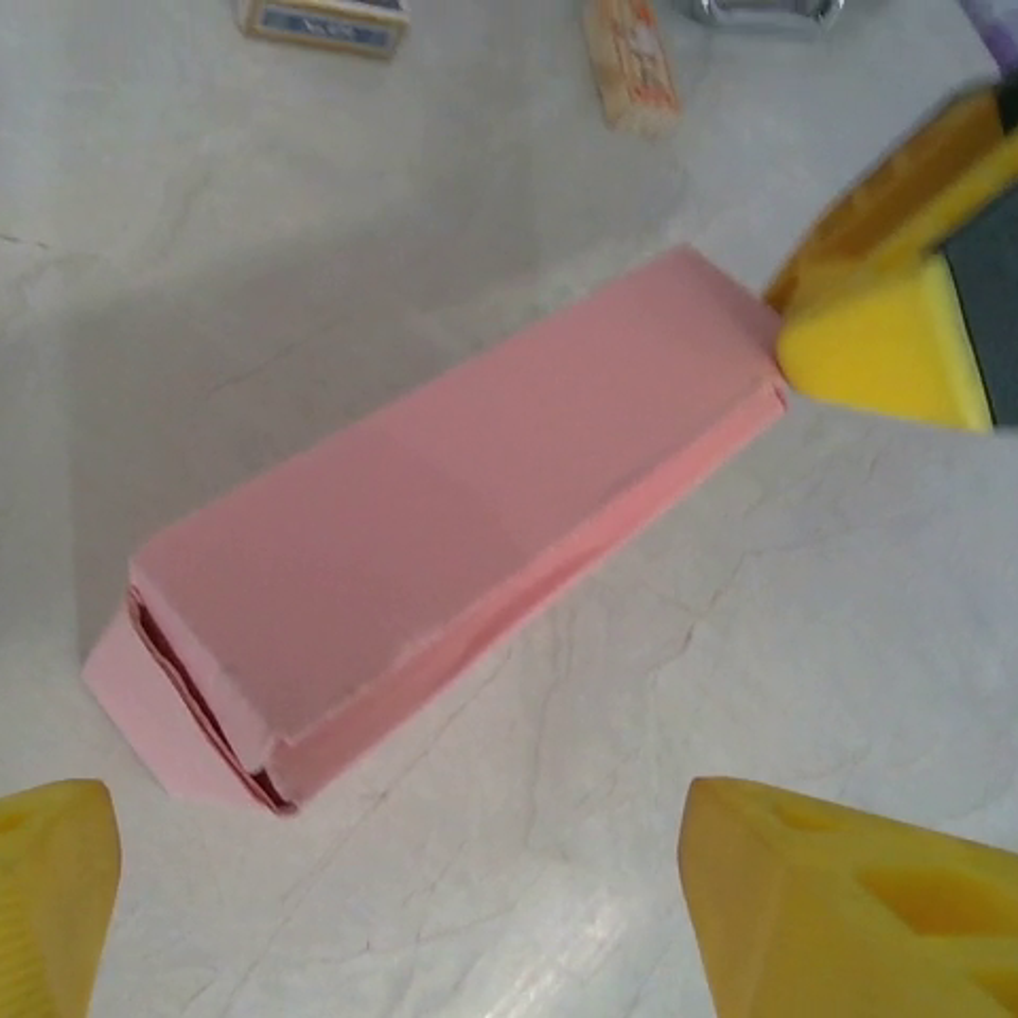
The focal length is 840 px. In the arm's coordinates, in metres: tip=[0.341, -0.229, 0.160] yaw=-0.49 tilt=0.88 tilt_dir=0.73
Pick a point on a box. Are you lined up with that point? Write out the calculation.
Box: pixel (314, 603)
Where the gripper would land, going straight down: (183, 824)
Error right in the picture ≈ -0.001 m
Error up in the picture ≈ 0.032 m
Picture right, in the arm's axes = (cos(yaw), sin(yaw)) = (cos(-0.49), sin(-0.49)) = (0.882, -0.471)
Picture up, in the arm's axes = (-sin(yaw), cos(yaw)) = (0.471, 0.882)
Move = error right * picture right + error up * picture up = -0.001 * (0.882, -0.471) + 0.032 * (0.471, 0.882) = (0.014, 0.029) m
New position = tip + move = (0.341, -0.229) + (0.014, 0.029) = (0.355, -0.200) m
Distance to move = sqrt(0.014^2 + 0.029^2) = 0.032 m
Lined up (within 0.02 m)? 0.032 >= 0.02, so no
